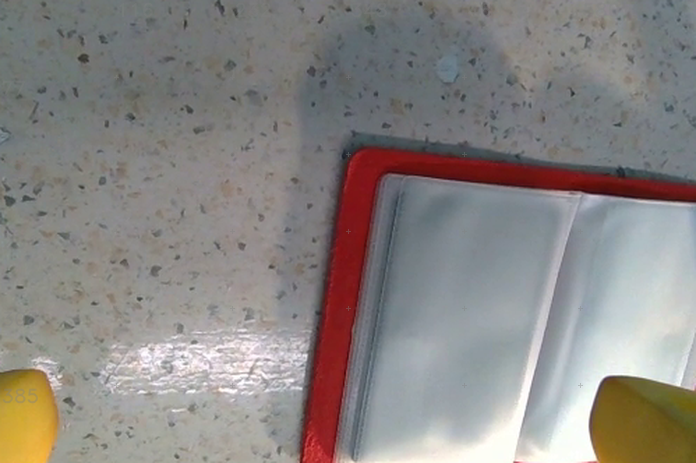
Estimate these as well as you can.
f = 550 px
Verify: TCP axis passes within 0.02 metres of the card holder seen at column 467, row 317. No.
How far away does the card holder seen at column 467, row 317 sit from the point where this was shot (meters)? About 0.163 metres.
